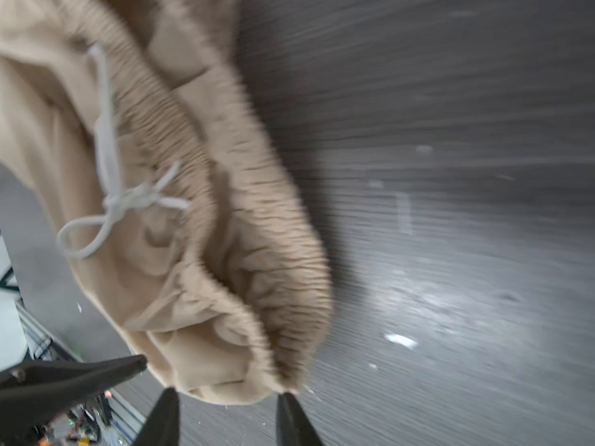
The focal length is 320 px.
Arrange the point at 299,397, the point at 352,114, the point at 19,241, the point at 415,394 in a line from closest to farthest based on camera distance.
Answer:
the point at 352,114 → the point at 415,394 → the point at 299,397 → the point at 19,241

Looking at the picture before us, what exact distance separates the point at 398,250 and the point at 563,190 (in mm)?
53

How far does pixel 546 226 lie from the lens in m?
0.12

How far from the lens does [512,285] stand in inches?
5.25

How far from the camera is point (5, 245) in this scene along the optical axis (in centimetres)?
52.8

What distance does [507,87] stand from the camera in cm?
11.8

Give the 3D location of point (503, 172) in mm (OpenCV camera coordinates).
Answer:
(66, -16, 125)

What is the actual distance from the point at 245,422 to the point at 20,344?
0.71 metres

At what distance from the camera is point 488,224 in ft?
0.43

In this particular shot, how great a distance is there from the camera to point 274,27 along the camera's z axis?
146mm

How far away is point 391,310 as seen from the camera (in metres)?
0.16

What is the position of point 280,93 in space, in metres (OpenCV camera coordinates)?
(-0.009, -0.057, 0.154)

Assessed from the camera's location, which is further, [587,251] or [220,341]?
[220,341]

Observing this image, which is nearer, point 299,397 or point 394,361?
point 394,361

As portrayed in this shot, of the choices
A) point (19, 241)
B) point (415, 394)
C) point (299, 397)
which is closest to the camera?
point (415, 394)

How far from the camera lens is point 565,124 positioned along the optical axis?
0.376ft

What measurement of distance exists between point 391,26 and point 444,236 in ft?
0.25

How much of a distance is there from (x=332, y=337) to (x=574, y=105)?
5.02 inches

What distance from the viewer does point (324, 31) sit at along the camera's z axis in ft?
0.45

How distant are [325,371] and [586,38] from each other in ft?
0.53

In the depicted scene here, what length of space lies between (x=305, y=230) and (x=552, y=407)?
106 mm

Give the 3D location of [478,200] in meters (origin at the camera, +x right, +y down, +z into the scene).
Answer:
(0.062, -0.007, 0.131)

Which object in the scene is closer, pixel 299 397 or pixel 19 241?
pixel 299 397
